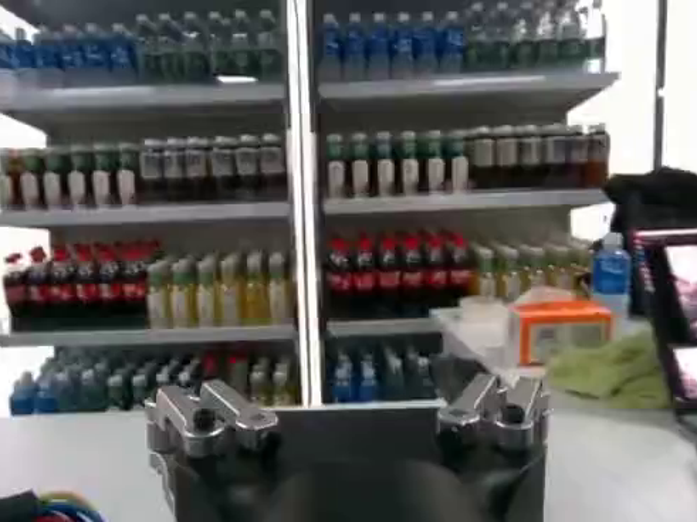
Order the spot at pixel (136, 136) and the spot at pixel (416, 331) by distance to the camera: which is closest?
the spot at pixel (416, 331)

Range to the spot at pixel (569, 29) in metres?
1.44 metres

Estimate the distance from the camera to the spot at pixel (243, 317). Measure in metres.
1.38 metres

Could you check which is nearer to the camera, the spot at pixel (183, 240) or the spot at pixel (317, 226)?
the spot at pixel (317, 226)

